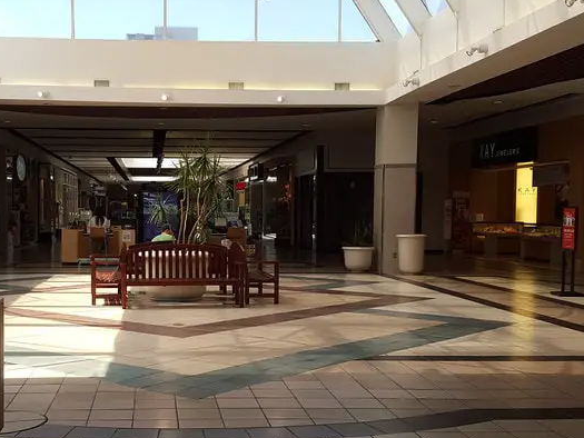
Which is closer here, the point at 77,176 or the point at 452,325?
the point at 452,325

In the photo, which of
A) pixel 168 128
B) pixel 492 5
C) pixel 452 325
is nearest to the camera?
pixel 452 325

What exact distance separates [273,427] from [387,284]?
852 centimetres

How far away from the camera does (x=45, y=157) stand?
998 inches

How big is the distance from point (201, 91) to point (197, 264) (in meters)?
5.66

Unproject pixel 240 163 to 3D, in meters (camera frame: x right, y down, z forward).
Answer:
(-2.28, -2.42, 32.94)

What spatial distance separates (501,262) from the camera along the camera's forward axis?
714 inches

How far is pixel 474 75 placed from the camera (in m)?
11.6

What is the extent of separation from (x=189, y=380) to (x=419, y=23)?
9497 millimetres

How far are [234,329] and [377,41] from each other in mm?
8858

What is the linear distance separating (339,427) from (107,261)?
21.1ft

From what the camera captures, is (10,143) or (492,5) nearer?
(492,5)

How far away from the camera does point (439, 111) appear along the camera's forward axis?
17158mm

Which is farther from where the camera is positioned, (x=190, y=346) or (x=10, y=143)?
(x=10, y=143)

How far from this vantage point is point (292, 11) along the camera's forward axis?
48.1 feet

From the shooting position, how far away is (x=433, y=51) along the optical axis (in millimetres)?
12650

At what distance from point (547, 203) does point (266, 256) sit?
6.83m

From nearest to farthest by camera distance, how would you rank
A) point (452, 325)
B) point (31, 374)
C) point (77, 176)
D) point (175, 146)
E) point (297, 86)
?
point (31, 374)
point (452, 325)
point (297, 86)
point (175, 146)
point (77, 176)

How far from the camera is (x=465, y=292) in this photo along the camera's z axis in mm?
11383

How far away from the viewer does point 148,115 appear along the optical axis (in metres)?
15.4

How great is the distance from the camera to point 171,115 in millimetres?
15590

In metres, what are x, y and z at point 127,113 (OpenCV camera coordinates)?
(-3.39, -2.16, 15.17)

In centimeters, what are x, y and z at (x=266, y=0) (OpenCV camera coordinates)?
(-51, -419, 1445)
